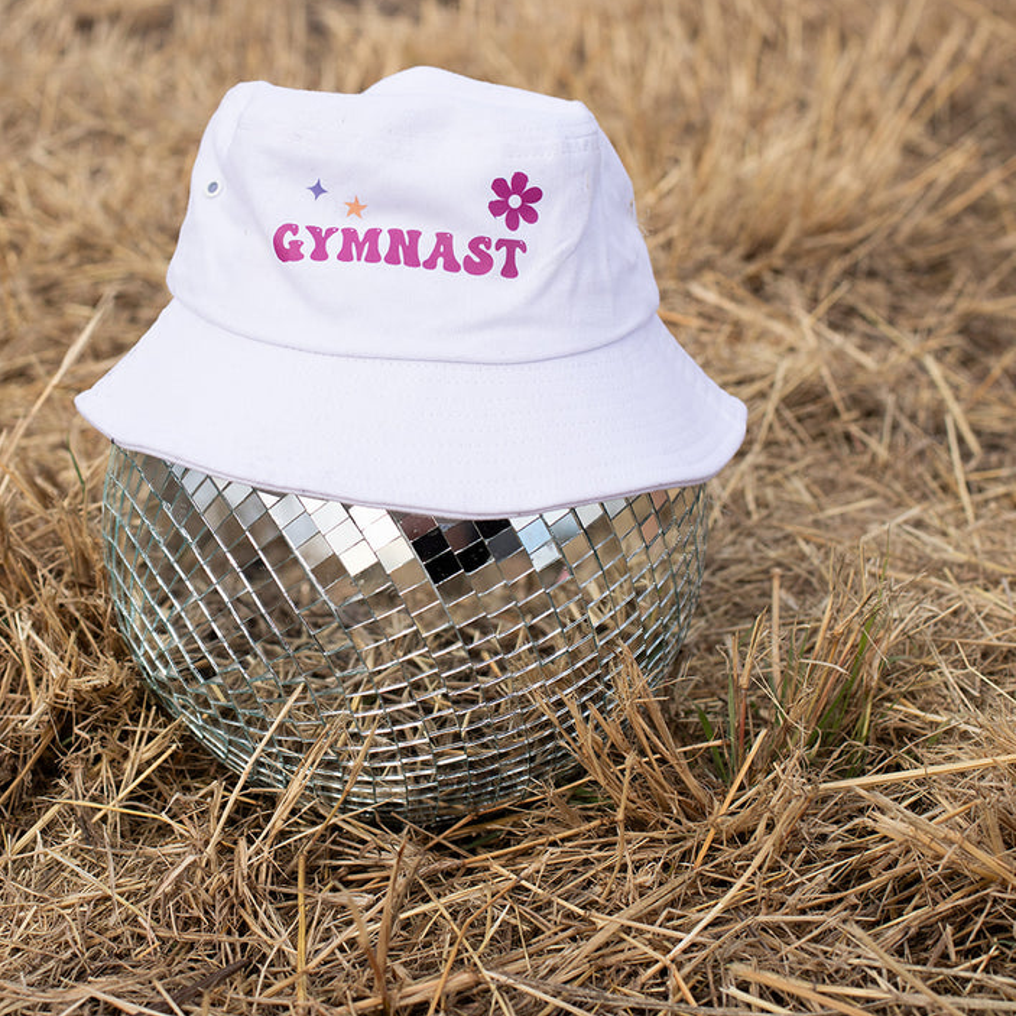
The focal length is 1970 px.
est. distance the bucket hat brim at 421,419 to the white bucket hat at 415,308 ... 1.9 in
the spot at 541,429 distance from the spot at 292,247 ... 5.0 in
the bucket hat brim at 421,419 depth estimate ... 30.2 in
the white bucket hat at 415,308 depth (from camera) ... 31.0 in
